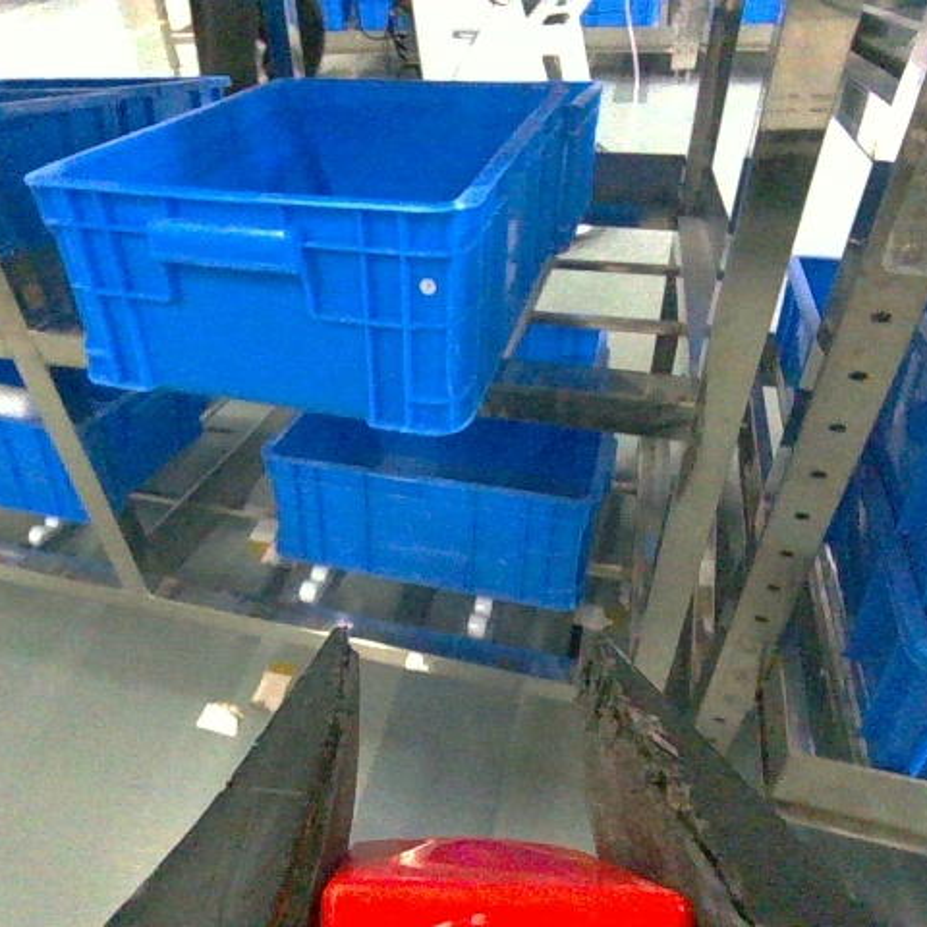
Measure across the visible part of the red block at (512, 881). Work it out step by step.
Actual size ≈ 3.3 cm
Opposite edges: (329, 881), (653, 881)
Apparent size = 653 − 329 = 324 px
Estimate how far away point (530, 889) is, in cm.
6.8
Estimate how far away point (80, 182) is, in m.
0.530
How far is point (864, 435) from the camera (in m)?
0.627
